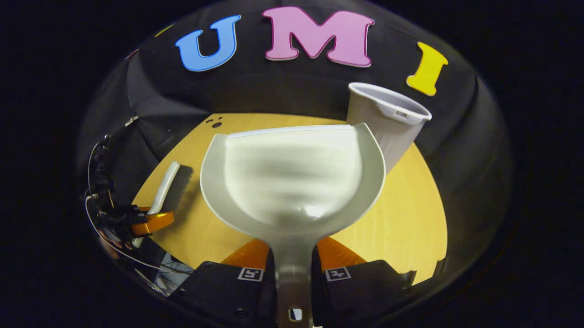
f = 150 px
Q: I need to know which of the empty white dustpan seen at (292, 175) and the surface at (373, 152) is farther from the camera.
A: The empty white dustpan seen at (292, 175)
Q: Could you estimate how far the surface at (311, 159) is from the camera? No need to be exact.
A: 7 inches
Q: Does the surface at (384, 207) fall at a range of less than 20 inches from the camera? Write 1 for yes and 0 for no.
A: 1
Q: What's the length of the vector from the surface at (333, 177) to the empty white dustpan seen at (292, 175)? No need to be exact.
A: 2 inches
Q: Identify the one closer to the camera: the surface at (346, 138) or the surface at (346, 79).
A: The surface at (346, 138)
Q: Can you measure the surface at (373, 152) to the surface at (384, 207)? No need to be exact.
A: 9 inches
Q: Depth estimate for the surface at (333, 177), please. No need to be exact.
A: 6 inches
